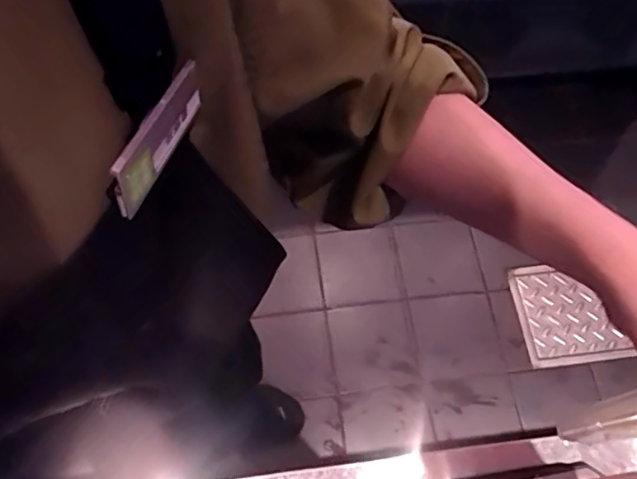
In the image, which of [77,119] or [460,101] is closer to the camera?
[77,119]

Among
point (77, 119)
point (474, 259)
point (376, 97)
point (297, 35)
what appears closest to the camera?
point (77, 119)

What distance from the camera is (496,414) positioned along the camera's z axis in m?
1.210

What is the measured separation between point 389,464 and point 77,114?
385 mm

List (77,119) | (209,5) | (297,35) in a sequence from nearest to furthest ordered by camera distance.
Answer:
(77,119) → (209,5) → (297,35)

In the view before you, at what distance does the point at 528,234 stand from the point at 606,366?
1176mm

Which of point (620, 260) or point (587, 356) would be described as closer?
point (620, 260)

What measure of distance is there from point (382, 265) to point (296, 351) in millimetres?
290

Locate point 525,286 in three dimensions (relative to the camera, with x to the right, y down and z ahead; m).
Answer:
(0.500, 0.113, 1.380)

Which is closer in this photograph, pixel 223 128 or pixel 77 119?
pixel 77 119

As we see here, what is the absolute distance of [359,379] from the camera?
4.202 ft

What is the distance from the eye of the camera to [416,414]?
123.4 centimetres

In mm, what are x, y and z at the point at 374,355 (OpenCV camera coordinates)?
(127, 265, 1302)

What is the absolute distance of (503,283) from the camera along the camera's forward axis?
4.589ft

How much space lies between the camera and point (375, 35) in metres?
0.298

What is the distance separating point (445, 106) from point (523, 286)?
3.803 feet

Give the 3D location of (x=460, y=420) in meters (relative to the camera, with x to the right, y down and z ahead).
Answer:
(0.302, 0.386, 1.216)

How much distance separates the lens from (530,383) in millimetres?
1306

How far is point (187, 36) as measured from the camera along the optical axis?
226 mm

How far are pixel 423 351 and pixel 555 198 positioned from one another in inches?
50.08

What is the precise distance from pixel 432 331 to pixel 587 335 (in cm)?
36.4

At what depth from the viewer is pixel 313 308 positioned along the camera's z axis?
134.8 cm

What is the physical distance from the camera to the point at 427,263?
147.6 centimetres
